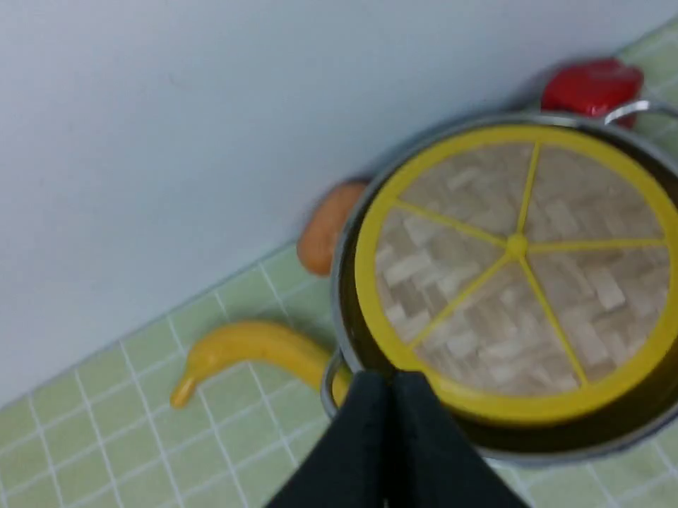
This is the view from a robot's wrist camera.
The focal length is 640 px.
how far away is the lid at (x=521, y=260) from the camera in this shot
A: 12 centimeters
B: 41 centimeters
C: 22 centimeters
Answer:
B
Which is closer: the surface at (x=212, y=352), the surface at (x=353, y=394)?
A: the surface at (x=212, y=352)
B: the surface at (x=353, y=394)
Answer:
B
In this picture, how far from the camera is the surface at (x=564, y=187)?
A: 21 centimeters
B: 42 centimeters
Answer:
B
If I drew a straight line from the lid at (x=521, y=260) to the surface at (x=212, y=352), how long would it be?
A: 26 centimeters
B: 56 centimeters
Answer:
A
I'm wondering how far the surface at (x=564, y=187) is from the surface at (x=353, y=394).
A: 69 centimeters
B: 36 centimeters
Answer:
B
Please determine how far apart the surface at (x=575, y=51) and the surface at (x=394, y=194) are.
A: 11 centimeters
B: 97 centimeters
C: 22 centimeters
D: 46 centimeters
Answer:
C
